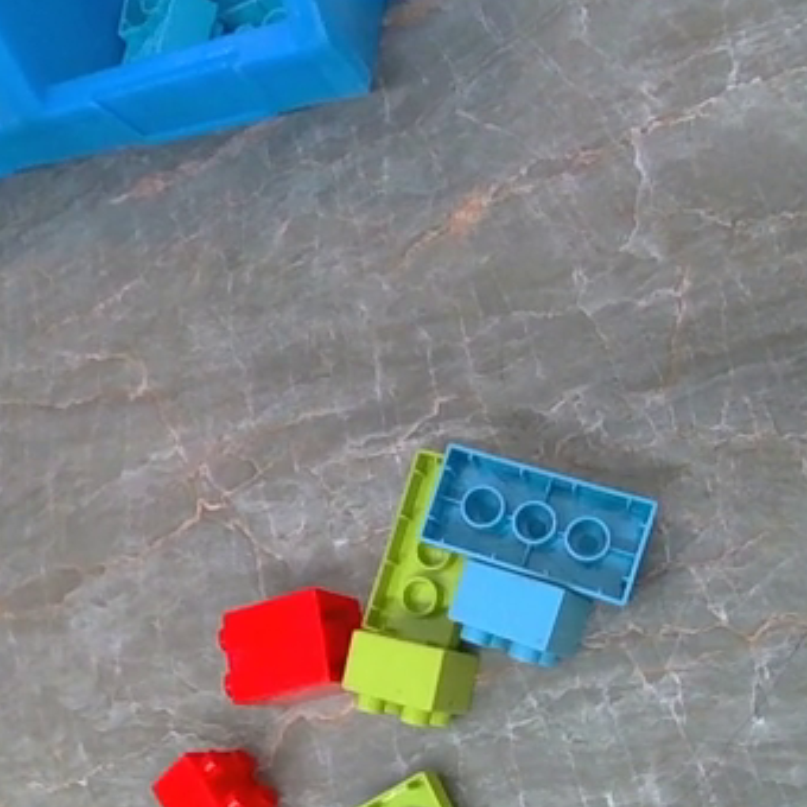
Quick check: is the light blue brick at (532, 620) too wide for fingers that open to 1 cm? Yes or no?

yes

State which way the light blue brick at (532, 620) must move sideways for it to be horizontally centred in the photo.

left

